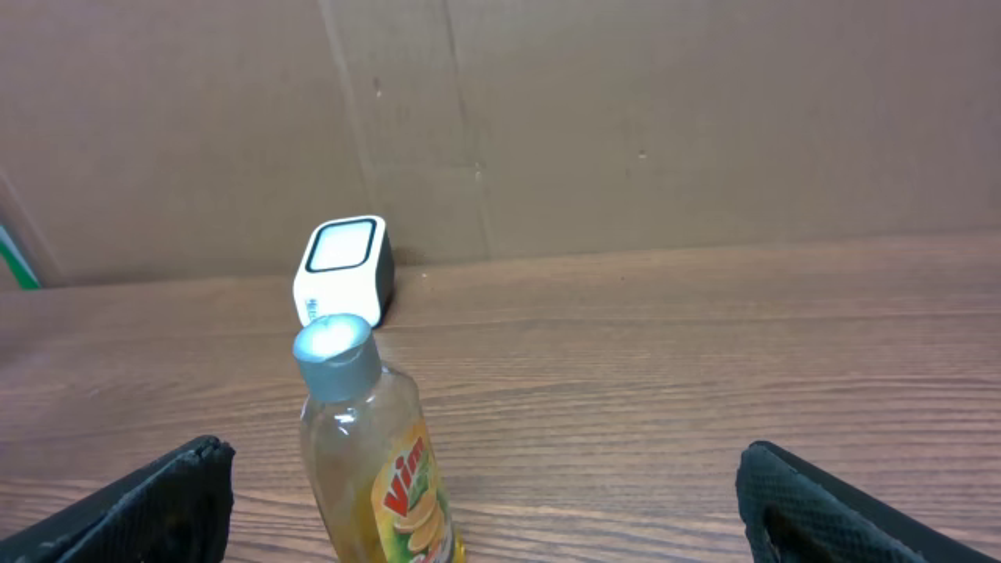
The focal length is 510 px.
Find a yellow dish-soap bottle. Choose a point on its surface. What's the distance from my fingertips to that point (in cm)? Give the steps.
Where the fingertips would meet: pixel (495, 466), depth ~ 9.5 cm
Yellow dish-soap bottle: pixel (380, 493), depth ~ 21.7 cm
Forward = object depth - fingertip depth = 21.7 - 9.5 = 12.2 cm
Right of the fingertips ~ -4.9 cm
Down from the fingertips ~ 5.7 cm
Total distance = sqrt(forward**2 + right**2 + down**2) = sqrt(12.2**2 + (-4.9)**2 + 5.7**2) = 14.3 cm
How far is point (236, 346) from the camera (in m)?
0.55
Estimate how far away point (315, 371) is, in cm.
20.1
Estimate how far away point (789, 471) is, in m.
0.08
